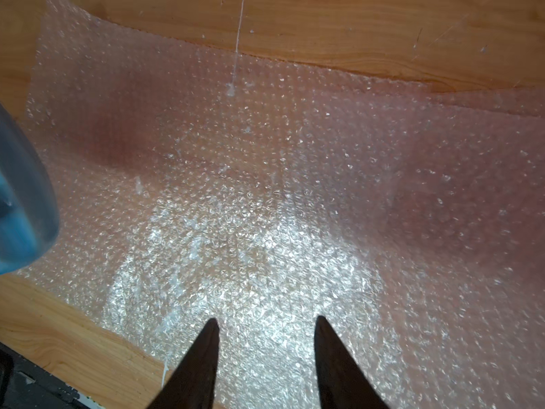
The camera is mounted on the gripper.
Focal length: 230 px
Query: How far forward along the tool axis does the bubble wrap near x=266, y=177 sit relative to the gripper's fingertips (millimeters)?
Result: 145 mm
